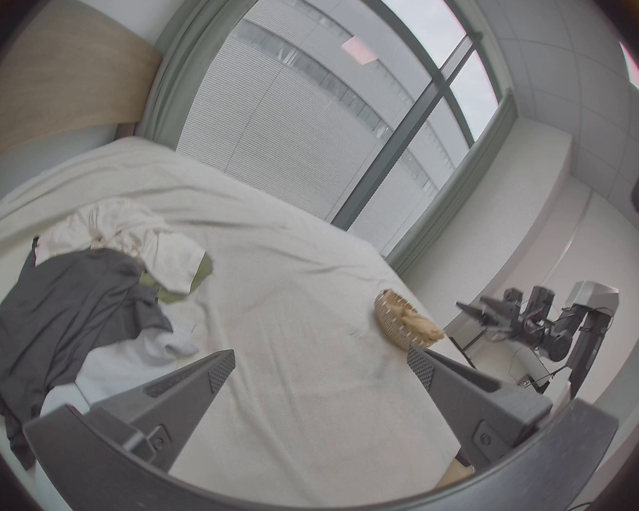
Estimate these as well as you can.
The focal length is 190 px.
What's the camera's distance to the spot at pixel (241, 146)? 1.029 meters.
Camera-to-spot at pixel (378, 279) range? 1.010 meters.
Tell me the distance between the spot at pixel (378, 279) and the spot at pixel (308, 265). 0.520 meters.
Tell me by how much the spot at pixel (321, 196) is farther from the camera than the spot at pixel (308, 265). 0.798 meters.
